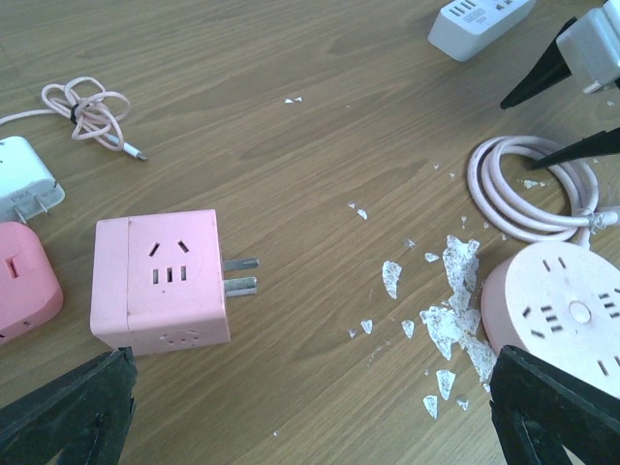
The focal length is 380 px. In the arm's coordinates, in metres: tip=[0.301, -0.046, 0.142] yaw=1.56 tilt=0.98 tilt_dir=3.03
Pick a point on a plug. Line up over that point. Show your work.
Plug: at (162, 290)
Going straight down, the gripper lands at: (279, 418)
Offset right in the picture ≈ -0.059 m
Offset up in the picture ≈ 0.049 m
Picture right, in the arm's axes = (cos(yaw), sin(yaw)) = (cos(1.56), sin(1.56)) = (0.011, 1.000)
Picture up, in the arm's axes = (-sin(yaw), cos(yaw)) = (-1.000, 0.011)
Move = offset right × picture right + offset up × picture up = -0.059 × (0.011, 1.000) + 0.049 × (-1.000, 0.011) = (-0.050, -0.058) m
Goal = tip + move = (0.301, -0.046) + (-0.050, -0.058) = (0.251, -0.104) m
Distance to move = √((-0.050)² + (-0.058)²) = 0.077 m
Already lined up (within 0.02 m)? 0.077 ≥ 0.02, so no
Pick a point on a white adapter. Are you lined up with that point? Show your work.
White adapter: at (31, 191)
Going straight down, the gripper lands at: (279, 418)
Offset right in the picture ≈ -0.157 m
Offset up in the picture ≈ 0.124 m
Picture right, in the arm's axes = (cos(yaw), sin(yaw)) = (cos(1.56), sin(1.56)) = (0.011, 1.000)
Picture up, in the arm's axes = (-sin(yaw), cos(yaw)) = (-1.000, 0.011)
Move = offset right × picture right + offset up × picture up = -0.157 × (0.011, 1.000) + 0.124 × (-1.000, 0.011) = (-0.126, -0.156) m
Goal = tip + move = (0.301, -0.046) + (-0.126, -0.156) = (0.175, -0.202) m
Distance to move = √((-0.126)² + (-0.156)²) = 0.201 m
Lined up (within 0.02 m)? 0.201 ≥ 0.02, so no
